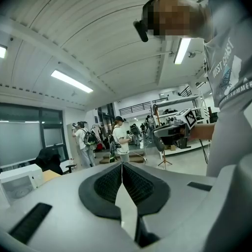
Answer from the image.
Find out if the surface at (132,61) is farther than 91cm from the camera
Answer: Yes.
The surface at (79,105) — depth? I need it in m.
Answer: 3.014m.
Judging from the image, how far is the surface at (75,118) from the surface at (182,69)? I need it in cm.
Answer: 434.8cm.
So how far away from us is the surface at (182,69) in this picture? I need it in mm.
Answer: 1774mm.
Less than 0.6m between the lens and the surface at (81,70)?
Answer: No.
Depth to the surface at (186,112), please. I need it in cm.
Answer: 25.3cm.
